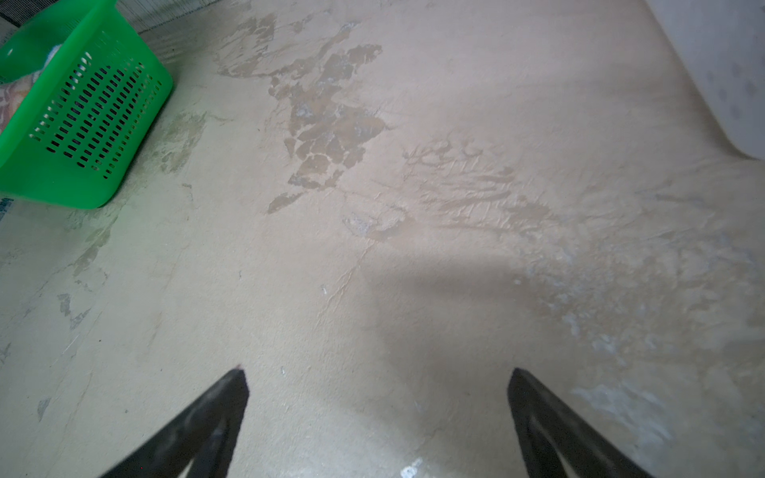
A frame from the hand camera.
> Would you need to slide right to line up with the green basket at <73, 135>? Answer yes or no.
No
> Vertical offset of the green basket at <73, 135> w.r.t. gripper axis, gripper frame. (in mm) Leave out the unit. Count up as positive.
+50
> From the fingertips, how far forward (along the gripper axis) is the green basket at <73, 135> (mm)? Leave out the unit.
229
